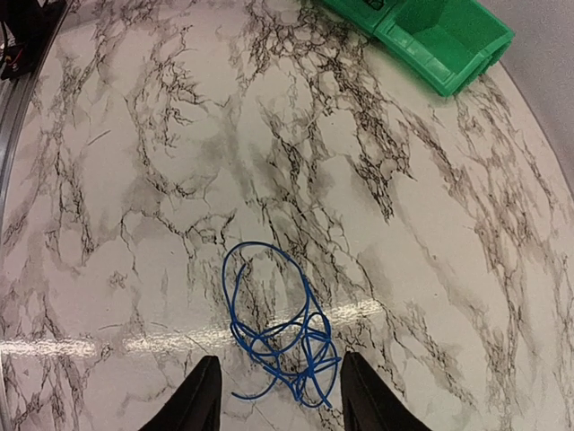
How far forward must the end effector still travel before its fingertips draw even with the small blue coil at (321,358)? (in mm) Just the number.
85

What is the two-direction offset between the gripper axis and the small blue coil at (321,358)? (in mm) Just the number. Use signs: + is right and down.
+31, +106

